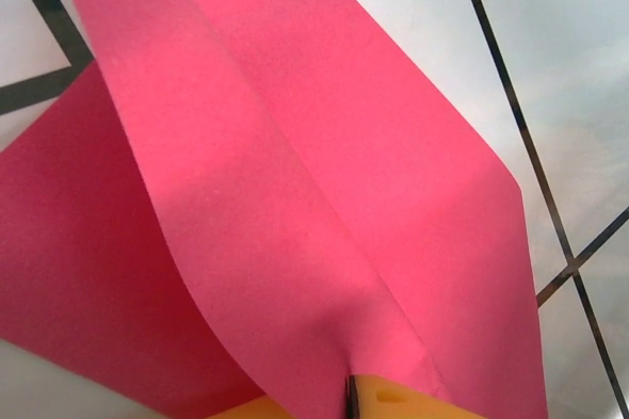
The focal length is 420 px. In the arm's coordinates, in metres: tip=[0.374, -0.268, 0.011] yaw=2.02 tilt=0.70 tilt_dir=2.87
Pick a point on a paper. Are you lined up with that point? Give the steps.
Paper: at (321, 195)
Going straight down, the gripper lands at: (345, 393)
Offset right in the image ≈ -0.008 m
Offset up in the image ≈ 0.044 m
Image right, in the arm's axes = (cos(yaw), sin(yaw)) = (cos(2.02), sin(2.02)) = (-0.434, 0.901)
Image up, in the arm's axes = (-sin(yaw), cos(yaw)) = (-0.901, -0.434)
Move = offset right × image right + offset up × image up = -0.008 × (-0.434, 0.901) + 0.044 × (-0.901, -0.434) = (-0.036, -0.026) m
Goal = tip + move = (0.374, -0.268) + (-0.036, -0.026) = (0.338, -0.294) m
Distance to move = √((-0.036)² + (-0.026)²) = 0.044 m
Lined up (within 0.02 m)? 0.044 ≥ 0.02, so no
